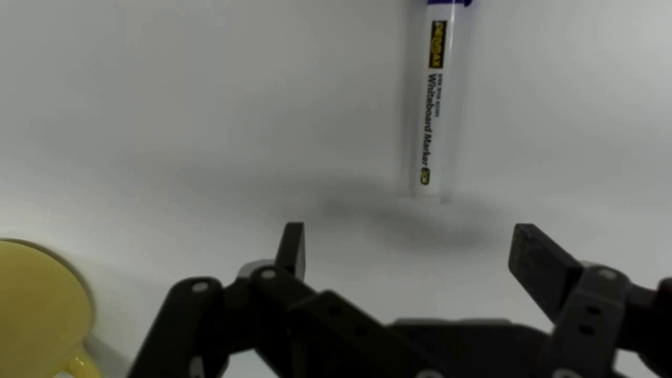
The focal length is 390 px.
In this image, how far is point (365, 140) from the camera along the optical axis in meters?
0.198

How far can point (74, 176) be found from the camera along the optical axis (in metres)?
0.203

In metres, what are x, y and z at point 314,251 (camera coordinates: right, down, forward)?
(-0.014, 0.035, 0.224)

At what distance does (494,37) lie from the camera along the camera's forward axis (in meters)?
0.180

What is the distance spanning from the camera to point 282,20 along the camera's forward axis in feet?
0.576

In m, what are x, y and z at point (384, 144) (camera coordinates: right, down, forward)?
(0.024, -0.024, 0.200)

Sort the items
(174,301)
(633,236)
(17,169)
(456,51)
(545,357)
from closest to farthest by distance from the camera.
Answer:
1. (545,357)
2. (174,301)
3. (456,51)
4. (17,169)
5. (633,236)

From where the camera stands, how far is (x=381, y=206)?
0.214 meters

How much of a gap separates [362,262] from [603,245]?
0.141 meters

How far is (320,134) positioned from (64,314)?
0.547 ft

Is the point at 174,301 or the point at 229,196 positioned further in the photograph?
the point at 229,196

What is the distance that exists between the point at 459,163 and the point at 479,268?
0.069m

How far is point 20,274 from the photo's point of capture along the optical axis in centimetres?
19.7

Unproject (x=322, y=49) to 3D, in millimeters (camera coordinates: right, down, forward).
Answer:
(-8, -66, 181)

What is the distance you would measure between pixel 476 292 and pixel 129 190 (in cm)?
20.9

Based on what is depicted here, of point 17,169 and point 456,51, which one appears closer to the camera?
point 456,51

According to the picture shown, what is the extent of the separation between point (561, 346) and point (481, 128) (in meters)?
0.137

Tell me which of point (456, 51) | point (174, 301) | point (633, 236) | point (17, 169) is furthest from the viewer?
point (633, 236)

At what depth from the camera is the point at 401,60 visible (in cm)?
18.3

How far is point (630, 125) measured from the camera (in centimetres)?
19.7

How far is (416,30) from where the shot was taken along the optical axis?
0.178 m

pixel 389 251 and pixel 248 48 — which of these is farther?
pixel 389 251

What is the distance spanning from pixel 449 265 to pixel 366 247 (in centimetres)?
5.1
